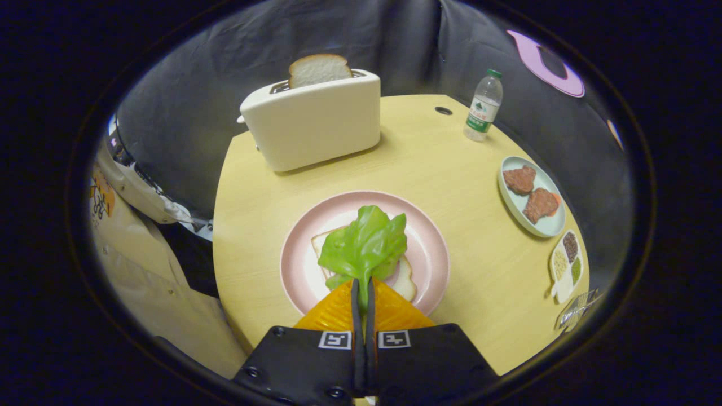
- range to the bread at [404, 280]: 18.4cm
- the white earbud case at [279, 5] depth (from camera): no white earbud case visible
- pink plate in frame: yes
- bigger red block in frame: no
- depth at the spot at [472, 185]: 28.6cm
